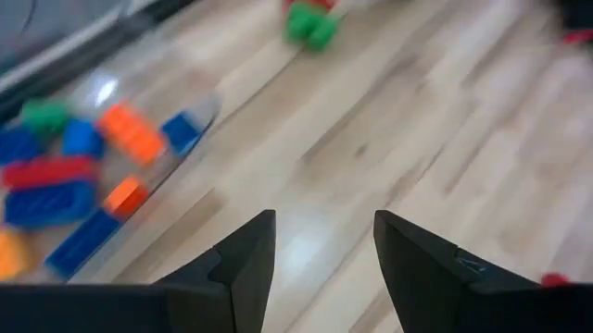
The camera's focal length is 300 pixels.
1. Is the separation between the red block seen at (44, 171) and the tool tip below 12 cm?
No.
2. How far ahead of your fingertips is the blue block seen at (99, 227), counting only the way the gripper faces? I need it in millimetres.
142 mm.
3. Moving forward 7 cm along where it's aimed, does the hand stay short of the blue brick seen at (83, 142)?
Yes.
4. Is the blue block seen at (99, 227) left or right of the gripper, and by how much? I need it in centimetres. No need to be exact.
19 cm to the left.
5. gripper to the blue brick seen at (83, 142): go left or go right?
Left.
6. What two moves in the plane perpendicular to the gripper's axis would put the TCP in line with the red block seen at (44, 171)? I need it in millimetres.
240 mm to the left, then 37 mm down.
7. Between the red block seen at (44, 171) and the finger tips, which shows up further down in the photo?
The finger tips.
